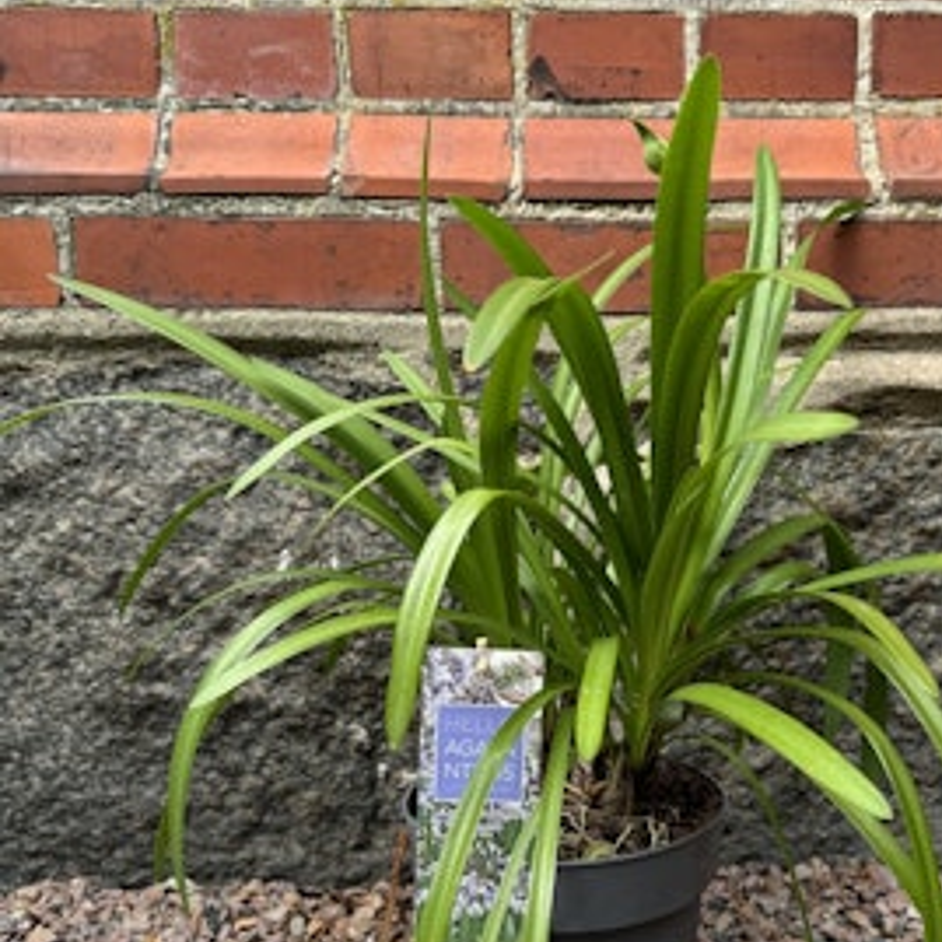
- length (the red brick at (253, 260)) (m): 0.2
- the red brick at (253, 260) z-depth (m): 1.7
